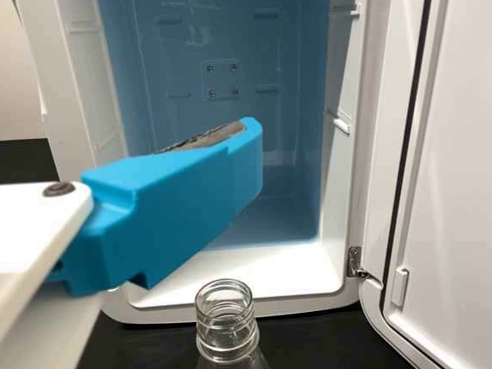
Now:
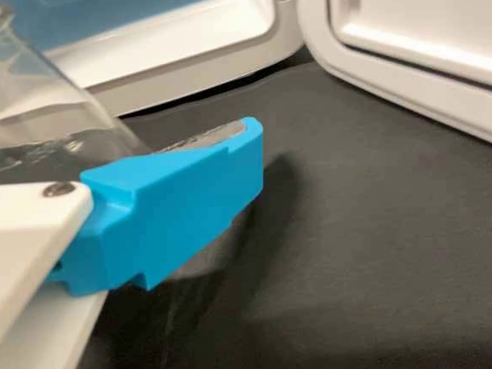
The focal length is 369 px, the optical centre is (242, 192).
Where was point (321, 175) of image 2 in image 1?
out of view
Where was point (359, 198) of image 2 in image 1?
out of view
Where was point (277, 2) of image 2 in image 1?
[345, 276]
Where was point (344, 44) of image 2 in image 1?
[388, 324]
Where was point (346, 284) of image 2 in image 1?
out of view
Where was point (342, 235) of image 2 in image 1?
out of view
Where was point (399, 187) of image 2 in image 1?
out of view
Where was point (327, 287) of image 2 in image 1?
out of view
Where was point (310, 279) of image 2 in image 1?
out of view
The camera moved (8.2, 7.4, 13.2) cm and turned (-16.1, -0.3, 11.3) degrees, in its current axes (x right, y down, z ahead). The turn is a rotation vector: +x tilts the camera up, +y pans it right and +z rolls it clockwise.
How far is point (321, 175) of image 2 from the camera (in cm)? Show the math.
In image 1: out of view, so can't triangulate
Depth ~ 17.2 cm
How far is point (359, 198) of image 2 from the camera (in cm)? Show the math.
In image 1: out of view, so can't triangulate
Depth ~ 15.7 cm
